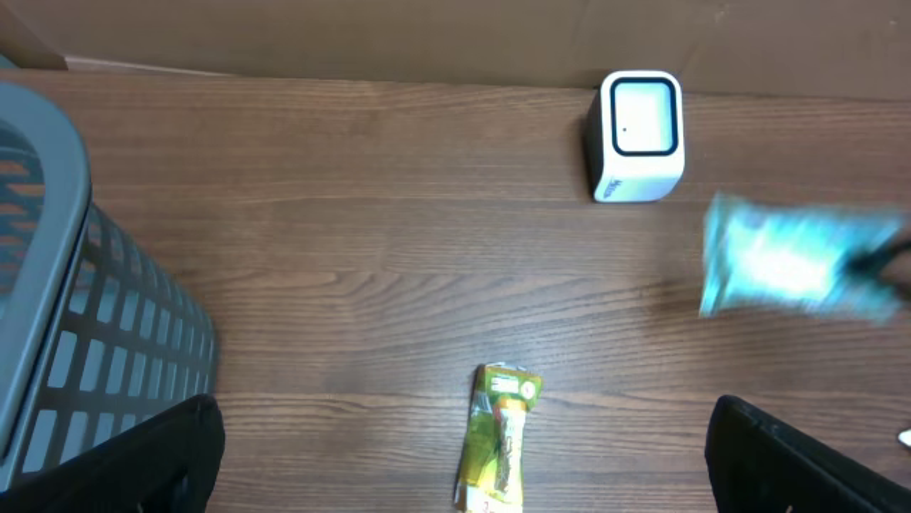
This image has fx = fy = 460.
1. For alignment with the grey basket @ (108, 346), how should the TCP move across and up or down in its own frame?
left by 19.8 centimetres, down by 8.7 centimetres
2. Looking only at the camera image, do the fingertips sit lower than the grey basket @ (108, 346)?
yes
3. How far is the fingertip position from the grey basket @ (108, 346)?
25.7 centimetres
